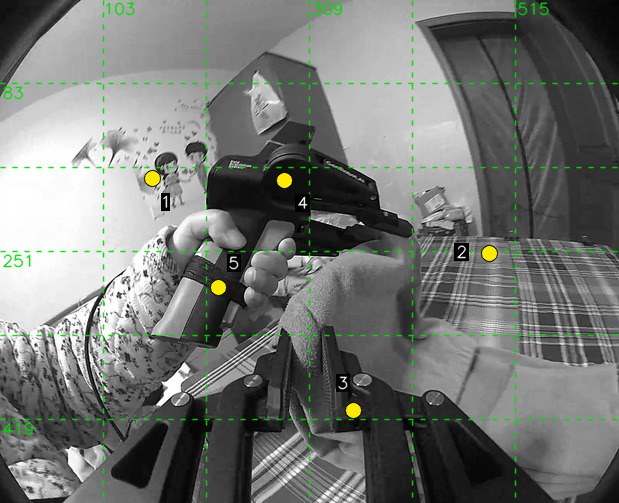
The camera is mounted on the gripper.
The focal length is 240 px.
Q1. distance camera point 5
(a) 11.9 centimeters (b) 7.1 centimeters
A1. a

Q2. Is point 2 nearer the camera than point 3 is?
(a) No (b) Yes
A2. a

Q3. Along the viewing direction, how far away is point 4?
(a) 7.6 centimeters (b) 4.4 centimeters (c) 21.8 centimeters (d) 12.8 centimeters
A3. d

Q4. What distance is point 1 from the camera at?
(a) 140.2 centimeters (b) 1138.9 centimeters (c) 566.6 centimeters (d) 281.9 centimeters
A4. a

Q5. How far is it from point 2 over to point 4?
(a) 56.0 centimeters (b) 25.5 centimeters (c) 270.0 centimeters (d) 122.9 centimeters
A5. a

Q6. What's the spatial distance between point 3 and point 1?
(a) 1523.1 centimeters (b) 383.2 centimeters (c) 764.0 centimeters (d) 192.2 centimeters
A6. d

